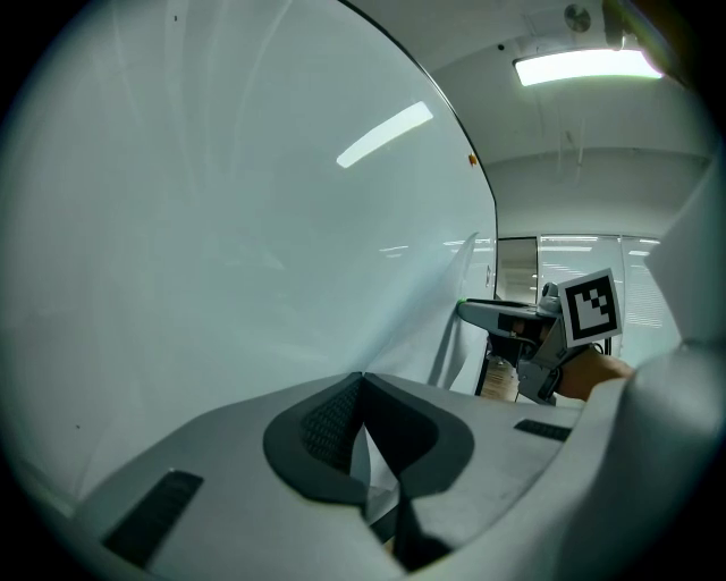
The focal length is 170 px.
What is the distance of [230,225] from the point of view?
0.060 meters

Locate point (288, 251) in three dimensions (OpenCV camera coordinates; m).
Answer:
(-0.036, -0.019, 0.078)

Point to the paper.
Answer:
(380, 469)

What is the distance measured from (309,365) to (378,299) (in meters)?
0.063

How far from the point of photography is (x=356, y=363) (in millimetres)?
112

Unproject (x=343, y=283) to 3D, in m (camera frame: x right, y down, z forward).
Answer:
(-0.012, -0.004, 0.101)

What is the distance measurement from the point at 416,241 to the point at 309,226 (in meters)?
0.101

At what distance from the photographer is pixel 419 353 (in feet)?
0.517

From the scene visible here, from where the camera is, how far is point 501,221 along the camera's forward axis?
1985mm

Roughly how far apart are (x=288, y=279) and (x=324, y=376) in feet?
0.201

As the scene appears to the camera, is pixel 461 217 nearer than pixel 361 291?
No

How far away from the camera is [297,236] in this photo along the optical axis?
0.080 meters

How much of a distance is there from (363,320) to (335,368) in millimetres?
36

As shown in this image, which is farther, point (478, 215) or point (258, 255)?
point (478, 215)

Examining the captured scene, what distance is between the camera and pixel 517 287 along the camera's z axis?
8.273 ft

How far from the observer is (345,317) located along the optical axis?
104 millimetres

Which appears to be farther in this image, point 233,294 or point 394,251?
point 394,251

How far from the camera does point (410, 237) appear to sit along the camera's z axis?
141 mm
